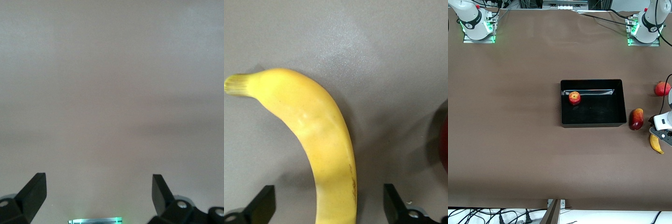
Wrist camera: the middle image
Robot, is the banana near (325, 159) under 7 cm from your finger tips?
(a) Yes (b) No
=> a
